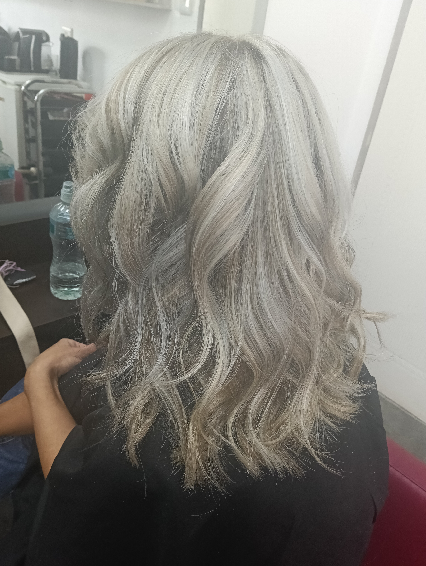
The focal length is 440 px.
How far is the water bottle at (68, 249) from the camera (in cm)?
89.8
